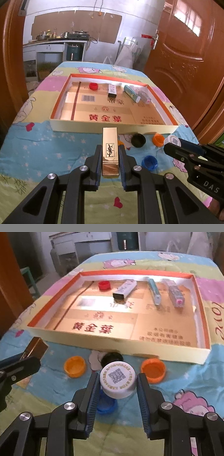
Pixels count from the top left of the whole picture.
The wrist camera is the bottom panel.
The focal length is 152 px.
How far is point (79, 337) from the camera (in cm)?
21.3
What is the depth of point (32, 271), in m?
2.264
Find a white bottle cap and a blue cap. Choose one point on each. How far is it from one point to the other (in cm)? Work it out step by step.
White bottle cap: pixel (118, 382), depth ~ 11.4 cm
Blue cap: pixel (106, 405), depth ~ 16.2 cm
Gap across the image ~ 4.5 cm
Depth gap = 16.2 - 11.4 = 4.8 cm
Straight-line distance = sqrt(gap across the image**2 + depth gap**2) = sqrt(4.5**2 + 4.8**2) = 6.6 cm
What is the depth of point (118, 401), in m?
0.167
